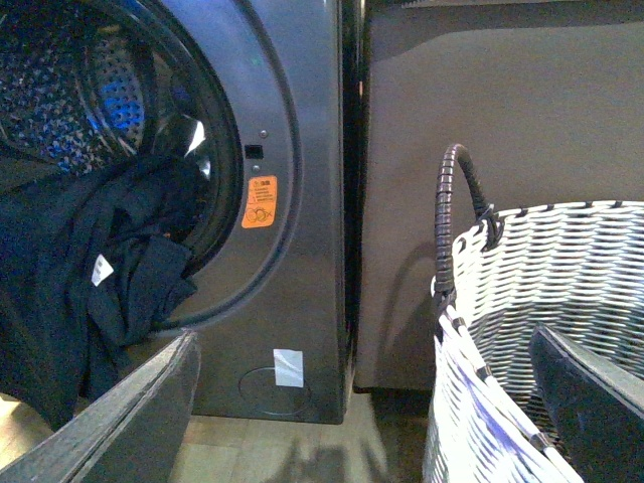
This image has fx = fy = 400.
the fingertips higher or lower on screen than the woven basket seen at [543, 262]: Lower.
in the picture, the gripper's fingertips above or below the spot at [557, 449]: Above.
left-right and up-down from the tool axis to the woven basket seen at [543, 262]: Right by 229 millimetres; down by 160 millimetres.
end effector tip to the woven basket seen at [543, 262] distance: 401 millimetres.
